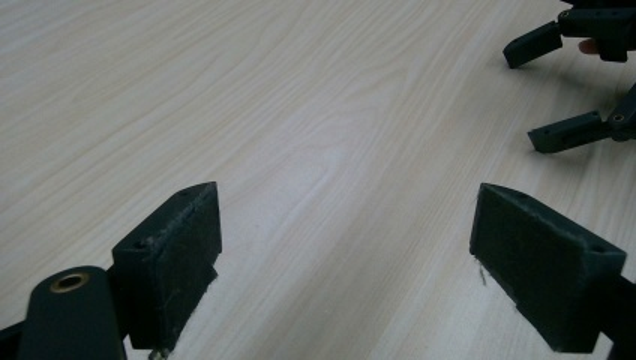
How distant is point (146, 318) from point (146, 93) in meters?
0.237

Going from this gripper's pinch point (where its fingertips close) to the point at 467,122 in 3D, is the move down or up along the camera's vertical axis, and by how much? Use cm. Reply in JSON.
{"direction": "up", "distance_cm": 5.4}

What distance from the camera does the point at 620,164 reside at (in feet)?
0.801

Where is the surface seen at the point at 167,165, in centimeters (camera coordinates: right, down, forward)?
(-10.4, -1.0, 22.3)

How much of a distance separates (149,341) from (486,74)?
12.56 inches

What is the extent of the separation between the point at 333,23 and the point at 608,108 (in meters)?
0.253

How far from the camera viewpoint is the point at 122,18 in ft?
1.004

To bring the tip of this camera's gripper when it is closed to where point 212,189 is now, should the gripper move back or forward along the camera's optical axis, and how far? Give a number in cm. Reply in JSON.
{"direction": "back", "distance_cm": 2.4}

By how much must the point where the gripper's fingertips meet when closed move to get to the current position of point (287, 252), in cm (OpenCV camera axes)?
(-2.8, 3.6, 8.2)

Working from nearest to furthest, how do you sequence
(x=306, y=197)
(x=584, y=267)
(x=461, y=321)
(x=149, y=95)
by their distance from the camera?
(x=584, y=267) → (x=461, y=321) → (x=306, y=197) → (x=149, y=95)

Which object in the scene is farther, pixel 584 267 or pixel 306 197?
pixel 306 197

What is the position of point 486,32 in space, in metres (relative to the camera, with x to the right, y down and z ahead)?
(0.169, -0.148, 0.324)

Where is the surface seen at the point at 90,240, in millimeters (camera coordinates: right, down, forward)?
(-136, 36, 193)

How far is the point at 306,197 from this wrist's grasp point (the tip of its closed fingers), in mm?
104

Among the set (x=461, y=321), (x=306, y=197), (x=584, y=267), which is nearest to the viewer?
(x=584, y=267)

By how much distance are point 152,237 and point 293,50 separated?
0.861 feet

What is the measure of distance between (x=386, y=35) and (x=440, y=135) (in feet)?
0.413

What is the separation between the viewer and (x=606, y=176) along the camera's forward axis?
0.779 feet

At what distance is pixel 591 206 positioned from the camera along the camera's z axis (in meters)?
0.224

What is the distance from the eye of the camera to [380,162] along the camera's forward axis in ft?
0.768

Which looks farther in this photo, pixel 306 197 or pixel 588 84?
pixel 588 84

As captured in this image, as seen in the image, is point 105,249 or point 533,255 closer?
point 533,255

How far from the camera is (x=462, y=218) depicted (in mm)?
214

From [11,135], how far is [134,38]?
0.414 feet

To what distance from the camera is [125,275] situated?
2.50 inches

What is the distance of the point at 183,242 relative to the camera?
0.242ft

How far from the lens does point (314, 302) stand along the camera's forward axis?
0.181m
